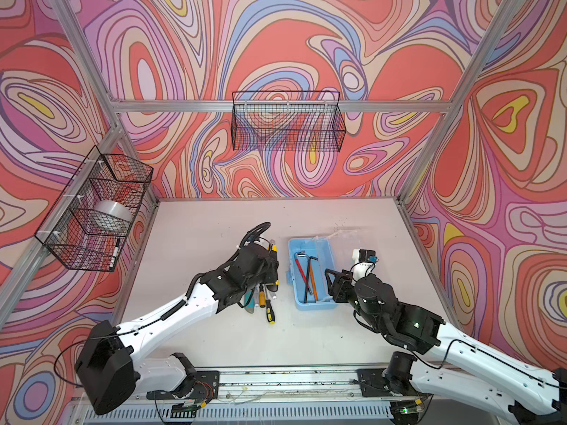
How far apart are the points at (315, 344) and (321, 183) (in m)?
0.71
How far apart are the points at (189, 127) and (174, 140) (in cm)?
8.4
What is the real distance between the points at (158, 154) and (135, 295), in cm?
56.9
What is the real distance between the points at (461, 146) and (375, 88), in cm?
35.0
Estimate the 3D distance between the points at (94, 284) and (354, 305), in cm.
80.8
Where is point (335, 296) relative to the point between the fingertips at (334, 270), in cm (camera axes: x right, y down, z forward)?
-2.1, 4.7, -9.6
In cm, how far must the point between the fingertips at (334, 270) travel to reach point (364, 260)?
13.3
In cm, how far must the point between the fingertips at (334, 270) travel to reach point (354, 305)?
14.1
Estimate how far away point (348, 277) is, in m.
0.65
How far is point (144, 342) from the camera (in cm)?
42.7
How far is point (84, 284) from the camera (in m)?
0.81
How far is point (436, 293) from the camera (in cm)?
94.1
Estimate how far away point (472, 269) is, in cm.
84.0
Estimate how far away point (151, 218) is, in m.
1.22
